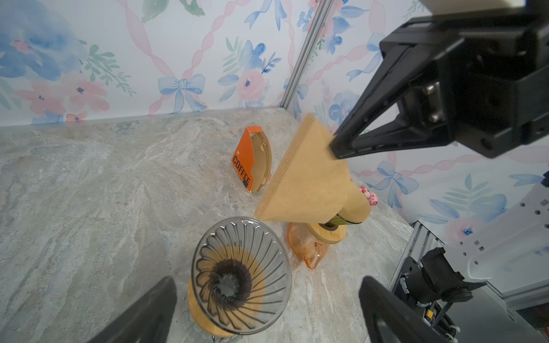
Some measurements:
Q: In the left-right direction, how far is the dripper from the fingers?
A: 1.5 inches left to line up with the dripper.
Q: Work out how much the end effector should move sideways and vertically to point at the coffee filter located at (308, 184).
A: Jog 1.5 inches right and 0.1 inches up.
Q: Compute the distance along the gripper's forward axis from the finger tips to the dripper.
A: 4.7 inches ahead.
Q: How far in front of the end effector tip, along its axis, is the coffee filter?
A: 3.7 inches or so.
